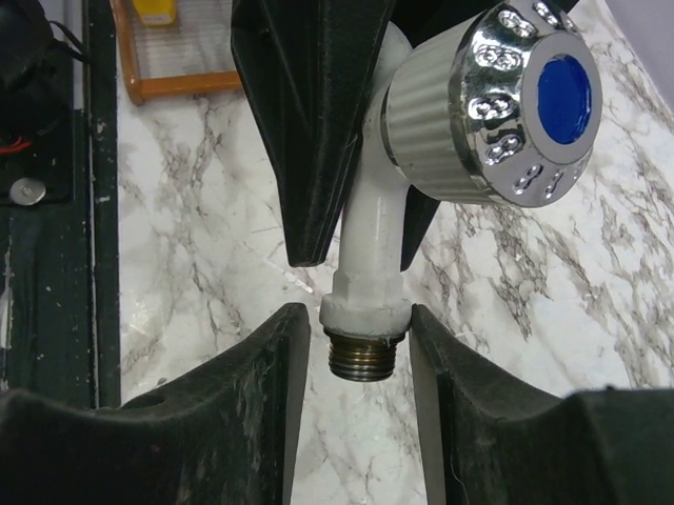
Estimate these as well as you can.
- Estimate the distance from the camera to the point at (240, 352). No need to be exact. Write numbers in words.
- ten centimetres
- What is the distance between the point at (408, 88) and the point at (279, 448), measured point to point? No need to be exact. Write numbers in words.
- eight centimetres
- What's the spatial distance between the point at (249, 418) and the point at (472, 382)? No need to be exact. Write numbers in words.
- four centimetres
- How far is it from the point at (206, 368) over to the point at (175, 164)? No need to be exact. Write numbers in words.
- forty-three centimetres
